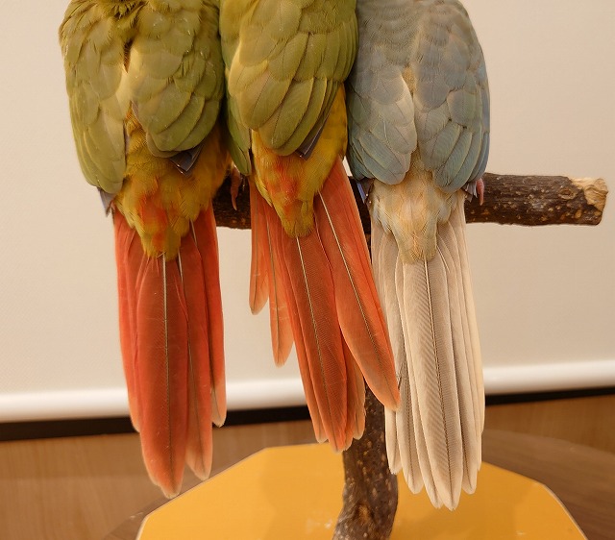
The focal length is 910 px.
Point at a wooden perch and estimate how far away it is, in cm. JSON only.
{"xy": [493, 210], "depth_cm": 39.0}
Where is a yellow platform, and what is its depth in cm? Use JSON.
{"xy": [318, 506], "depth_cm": 46.7}
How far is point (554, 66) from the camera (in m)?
0.545
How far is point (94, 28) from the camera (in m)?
0.337
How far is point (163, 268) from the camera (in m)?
0.342
